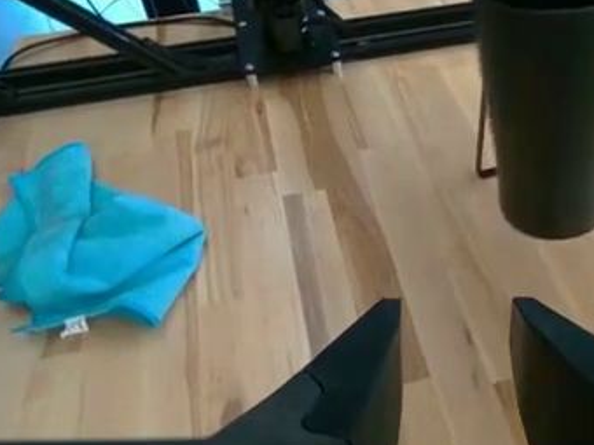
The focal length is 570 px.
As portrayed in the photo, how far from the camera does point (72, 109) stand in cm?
75.3

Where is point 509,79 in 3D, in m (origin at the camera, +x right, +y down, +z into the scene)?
(0.096, -0.065, 0.246)

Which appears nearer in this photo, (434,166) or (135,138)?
(434,166)

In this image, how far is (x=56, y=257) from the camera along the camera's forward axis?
0.52 m

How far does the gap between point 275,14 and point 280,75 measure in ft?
0.25

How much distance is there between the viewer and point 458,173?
23.11 inches

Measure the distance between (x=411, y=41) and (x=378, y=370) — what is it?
0.74 meters

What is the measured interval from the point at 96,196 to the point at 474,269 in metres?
0.37

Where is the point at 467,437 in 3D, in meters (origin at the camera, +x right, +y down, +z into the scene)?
(0.125, 0.158, 0.401)

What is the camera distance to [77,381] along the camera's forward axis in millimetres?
488

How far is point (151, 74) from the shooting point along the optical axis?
758 millimetres

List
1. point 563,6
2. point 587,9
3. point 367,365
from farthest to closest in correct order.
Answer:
point 563,6 > point 587,9 > point 367,365

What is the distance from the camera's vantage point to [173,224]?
0.55 m

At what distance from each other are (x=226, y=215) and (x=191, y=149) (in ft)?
0.39

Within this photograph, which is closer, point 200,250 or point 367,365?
point 367,365

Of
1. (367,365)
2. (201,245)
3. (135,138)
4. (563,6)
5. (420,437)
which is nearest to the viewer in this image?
(367,365)

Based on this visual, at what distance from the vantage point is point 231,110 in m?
0.71

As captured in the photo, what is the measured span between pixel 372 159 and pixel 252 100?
0.615ft

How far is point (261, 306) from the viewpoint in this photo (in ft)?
1.67

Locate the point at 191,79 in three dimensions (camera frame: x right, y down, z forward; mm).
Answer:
(-127, -179, 752)

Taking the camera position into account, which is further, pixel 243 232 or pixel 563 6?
pixel 243 232

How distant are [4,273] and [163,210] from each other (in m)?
0.15

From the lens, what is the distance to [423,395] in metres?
0.43
